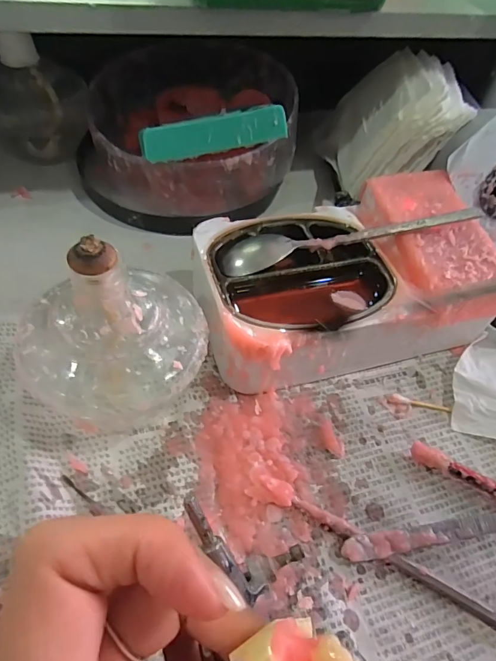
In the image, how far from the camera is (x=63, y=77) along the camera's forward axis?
1.234 ft

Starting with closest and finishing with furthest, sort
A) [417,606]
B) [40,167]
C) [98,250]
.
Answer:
[98,250] → [417,606] → [40,167]

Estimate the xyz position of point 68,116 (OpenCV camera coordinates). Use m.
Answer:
(-0.161, -0.191, 0.383)

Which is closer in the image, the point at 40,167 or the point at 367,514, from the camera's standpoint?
the point at 367,514

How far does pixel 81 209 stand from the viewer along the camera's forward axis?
14.07 inches

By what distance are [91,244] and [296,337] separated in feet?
0.364

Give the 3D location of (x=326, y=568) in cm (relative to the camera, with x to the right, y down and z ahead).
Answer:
(3.9, 11.9, 19.9)

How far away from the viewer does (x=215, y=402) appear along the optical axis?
24.9 centimetres

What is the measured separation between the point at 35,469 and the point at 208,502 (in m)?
0.089

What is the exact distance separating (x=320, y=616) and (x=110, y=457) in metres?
0.132

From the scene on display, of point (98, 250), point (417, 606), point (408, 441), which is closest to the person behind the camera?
point (98, 250)

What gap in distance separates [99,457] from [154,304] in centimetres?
9.1

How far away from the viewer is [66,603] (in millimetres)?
82

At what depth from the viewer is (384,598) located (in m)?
0.195

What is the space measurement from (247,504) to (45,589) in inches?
5.61

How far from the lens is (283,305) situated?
25.7cm

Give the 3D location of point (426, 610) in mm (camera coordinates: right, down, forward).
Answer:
(87, 136, 193)

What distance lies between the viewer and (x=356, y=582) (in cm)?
19.7

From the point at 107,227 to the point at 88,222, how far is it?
0.054 ft

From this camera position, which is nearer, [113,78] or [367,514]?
[367,514]

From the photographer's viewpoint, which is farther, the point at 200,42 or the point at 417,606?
the point at 200,42

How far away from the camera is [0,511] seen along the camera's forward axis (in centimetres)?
20.1

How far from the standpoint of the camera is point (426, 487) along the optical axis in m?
0.232
